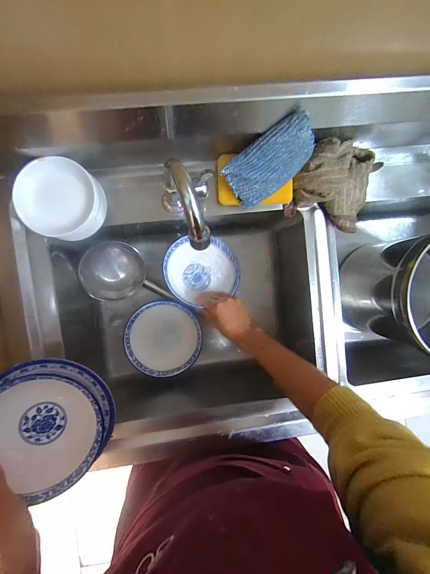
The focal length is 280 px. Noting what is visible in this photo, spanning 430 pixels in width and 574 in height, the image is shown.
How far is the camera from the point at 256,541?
0.566 ft

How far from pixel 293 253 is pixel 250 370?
271 mm

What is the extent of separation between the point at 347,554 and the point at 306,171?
398mm

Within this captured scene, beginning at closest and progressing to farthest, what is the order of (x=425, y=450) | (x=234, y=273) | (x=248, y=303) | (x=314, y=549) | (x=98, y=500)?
(x=314, y=549) → (x=425, y=450) → (x=234, y=273) → (x=248, y=303) → (x=98, y=500)

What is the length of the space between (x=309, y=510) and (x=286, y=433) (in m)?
0.289

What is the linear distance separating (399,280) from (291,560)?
44.7cm

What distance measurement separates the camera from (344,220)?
0.436m

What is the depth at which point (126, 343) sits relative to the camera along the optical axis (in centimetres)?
56.7

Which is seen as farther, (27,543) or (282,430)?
(282,430)

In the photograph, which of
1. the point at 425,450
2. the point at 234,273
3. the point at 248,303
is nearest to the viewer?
the point at 425,450

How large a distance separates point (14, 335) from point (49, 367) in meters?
0.081

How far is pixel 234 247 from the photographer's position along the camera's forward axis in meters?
0.627

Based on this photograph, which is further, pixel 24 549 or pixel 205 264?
pixel 205 264

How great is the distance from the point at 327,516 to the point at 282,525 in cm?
3.0

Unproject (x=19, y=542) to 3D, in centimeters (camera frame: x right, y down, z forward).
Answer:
(-22.3, 29.1, 31.4)

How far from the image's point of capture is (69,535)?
1137 millimetres

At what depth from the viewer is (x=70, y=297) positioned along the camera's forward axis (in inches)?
20.96

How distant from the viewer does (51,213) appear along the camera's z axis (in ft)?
1.154

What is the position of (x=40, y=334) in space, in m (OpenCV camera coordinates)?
(-0.261, 0.072, 0.413)

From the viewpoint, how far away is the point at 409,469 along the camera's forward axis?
9.19 inches

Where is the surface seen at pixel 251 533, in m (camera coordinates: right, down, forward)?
(0.024, 0.161, 0.180)

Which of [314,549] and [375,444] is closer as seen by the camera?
[314,549]

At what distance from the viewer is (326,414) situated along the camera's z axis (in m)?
0.355
